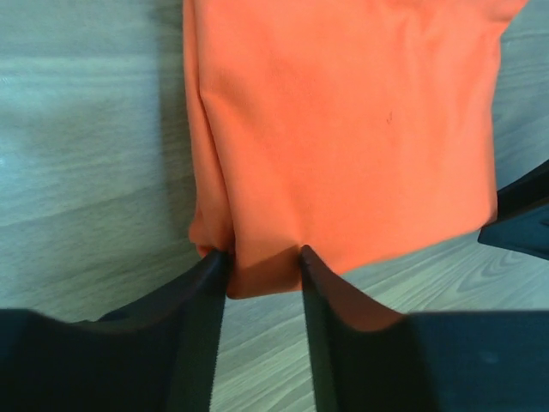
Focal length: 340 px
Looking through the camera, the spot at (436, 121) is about 0.190 m away.
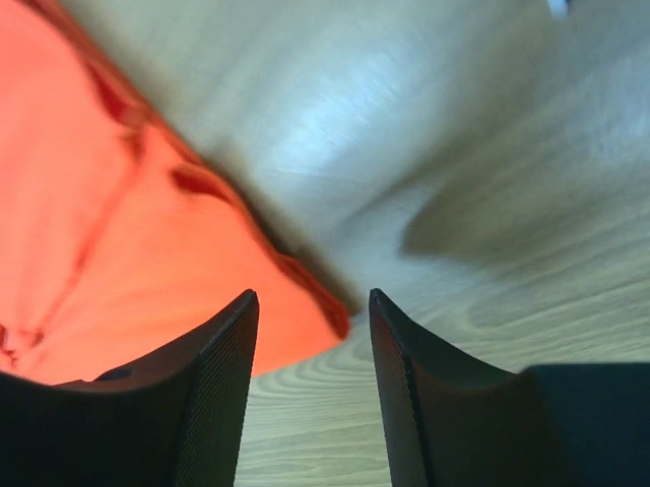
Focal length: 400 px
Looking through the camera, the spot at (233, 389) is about 0.108 m away.
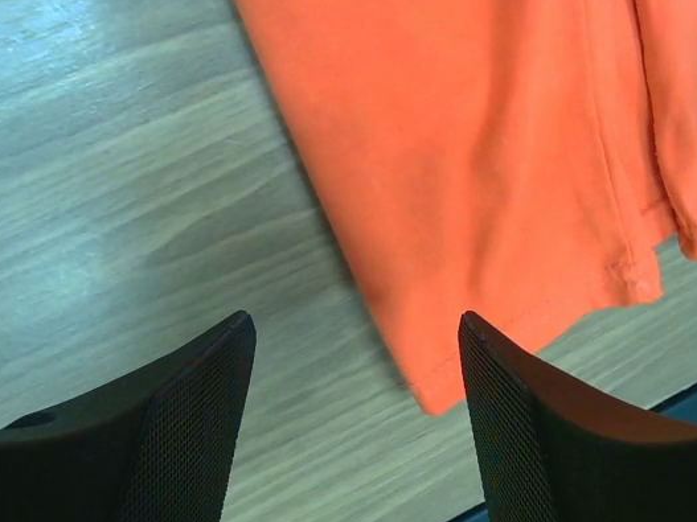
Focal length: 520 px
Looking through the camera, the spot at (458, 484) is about 0.240 m away.
